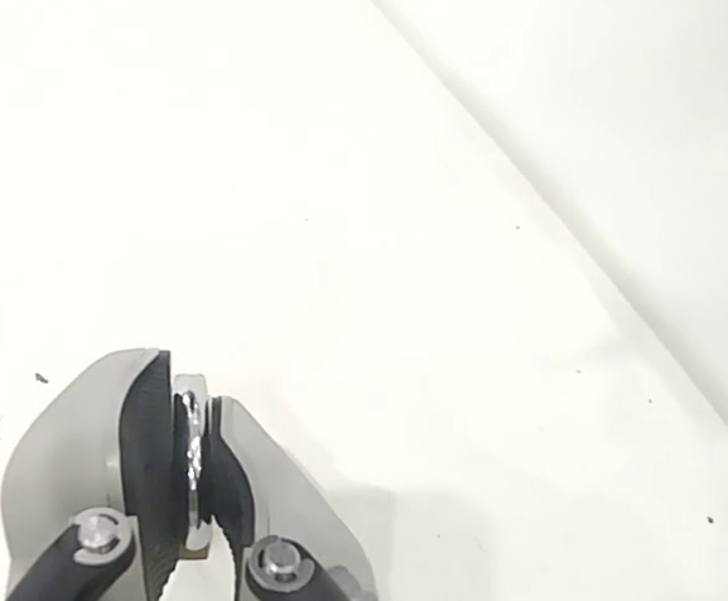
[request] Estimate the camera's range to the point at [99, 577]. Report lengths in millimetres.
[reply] 71 mm
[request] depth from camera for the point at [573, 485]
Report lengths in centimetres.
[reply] 16.8 cm
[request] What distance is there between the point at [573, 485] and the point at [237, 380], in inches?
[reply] 3.7 in
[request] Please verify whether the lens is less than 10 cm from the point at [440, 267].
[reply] No
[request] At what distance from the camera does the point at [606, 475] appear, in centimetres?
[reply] 17.0 cm
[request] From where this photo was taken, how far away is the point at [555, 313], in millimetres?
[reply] 182 mm
